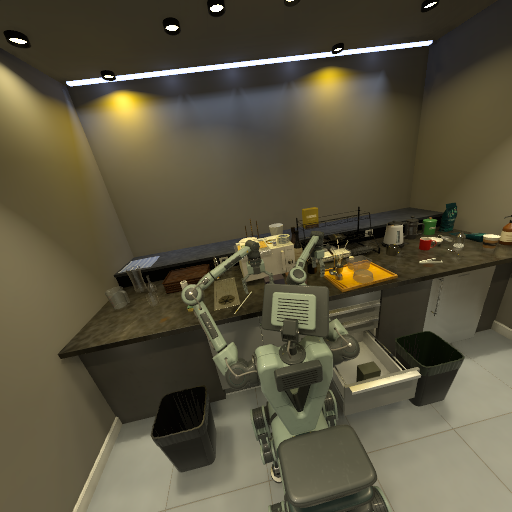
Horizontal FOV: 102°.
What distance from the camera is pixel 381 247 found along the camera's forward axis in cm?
196.2

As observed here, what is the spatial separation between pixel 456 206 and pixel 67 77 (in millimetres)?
3592

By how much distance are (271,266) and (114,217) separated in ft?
5.567

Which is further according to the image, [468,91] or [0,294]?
[468,91]

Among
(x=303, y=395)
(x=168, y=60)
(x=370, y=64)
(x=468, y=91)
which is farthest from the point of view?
(x=370, y=64)

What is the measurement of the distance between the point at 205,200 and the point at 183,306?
121.1 centimetres

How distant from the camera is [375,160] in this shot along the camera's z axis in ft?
7.695

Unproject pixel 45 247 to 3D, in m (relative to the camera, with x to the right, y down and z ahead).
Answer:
(-1.313, -0.053, 1.284)

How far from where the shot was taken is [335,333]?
31.82 inches

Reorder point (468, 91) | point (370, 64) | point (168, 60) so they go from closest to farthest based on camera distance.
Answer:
1. point (168, 60)
2. point (468, 91)
3. point (370, 64)

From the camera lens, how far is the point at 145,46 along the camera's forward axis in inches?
56.09

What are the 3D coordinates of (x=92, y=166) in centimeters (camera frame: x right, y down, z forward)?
(-151.1, -82.7, 190.3)

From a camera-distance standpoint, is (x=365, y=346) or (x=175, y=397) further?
(x=365, y=346)

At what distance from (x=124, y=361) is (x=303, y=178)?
2326 mm

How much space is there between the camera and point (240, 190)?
88.56 inches

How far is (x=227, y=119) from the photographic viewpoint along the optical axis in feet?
6.576

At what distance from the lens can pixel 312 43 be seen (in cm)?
169.9

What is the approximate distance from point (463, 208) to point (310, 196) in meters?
1.459

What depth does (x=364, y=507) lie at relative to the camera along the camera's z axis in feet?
1.997

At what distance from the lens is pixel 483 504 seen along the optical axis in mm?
1025

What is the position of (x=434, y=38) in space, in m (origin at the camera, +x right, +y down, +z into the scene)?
(1.668, -2.033, 1.924)

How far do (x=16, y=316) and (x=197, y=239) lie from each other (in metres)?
1.511

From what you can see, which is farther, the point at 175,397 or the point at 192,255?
the point at 192,255
